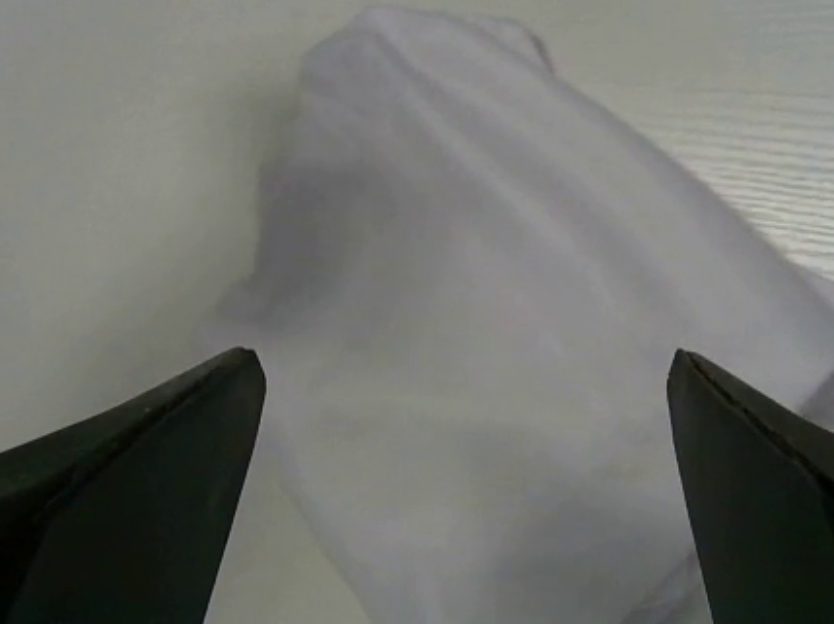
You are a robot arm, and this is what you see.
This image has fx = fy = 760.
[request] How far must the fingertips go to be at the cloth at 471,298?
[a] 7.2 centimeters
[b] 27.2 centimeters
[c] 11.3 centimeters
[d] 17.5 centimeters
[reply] d
